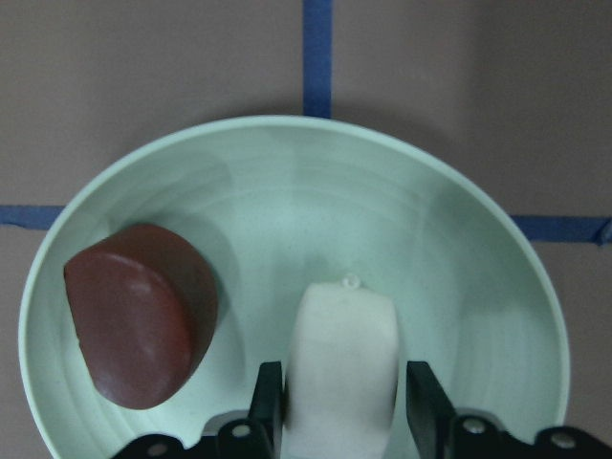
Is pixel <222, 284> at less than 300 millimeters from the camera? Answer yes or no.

yes

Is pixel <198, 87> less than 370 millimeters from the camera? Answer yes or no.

yes

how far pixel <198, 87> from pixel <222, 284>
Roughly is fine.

75 millimeters

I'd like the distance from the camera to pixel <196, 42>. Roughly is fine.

155 millimeters

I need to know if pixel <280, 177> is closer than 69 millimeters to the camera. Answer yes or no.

no

